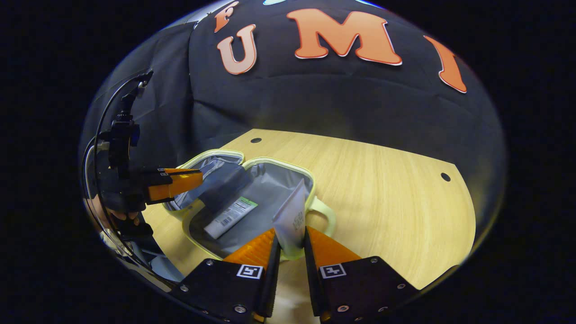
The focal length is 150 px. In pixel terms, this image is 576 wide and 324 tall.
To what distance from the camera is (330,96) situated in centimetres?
46.8

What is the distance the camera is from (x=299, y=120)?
620 mm

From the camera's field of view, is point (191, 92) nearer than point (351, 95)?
No

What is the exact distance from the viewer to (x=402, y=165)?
423 mm

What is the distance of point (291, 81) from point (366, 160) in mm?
448

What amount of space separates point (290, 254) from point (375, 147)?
58.8 centimetres

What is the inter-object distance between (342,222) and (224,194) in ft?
0.95

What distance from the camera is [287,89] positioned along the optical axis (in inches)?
20.41

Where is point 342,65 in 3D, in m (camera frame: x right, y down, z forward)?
(0.176, -0.387, 0.348)

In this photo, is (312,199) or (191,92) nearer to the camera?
(312,199)

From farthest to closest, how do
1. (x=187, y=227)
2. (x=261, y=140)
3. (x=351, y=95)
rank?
(x=261, y=140)
(x=351, y=95)
(x=187, y=227)

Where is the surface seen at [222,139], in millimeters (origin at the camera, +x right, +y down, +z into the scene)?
(-443, -196, 852)

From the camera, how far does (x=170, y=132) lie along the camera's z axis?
612 millimetres

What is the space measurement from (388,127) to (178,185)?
0.66 m

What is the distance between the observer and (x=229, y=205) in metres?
0.32

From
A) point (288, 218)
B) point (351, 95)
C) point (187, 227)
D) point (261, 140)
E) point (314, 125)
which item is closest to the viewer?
point (288, 218)

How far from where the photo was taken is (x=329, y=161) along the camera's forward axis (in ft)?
1.60

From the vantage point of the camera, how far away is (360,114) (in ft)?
1.54

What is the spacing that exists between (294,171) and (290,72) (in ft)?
1.43

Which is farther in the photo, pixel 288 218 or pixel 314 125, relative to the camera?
pixel 314 125

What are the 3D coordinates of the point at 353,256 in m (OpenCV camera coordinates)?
(0.044, 0.071, 0.074)

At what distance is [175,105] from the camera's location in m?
0.60

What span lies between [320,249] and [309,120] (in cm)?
59.1
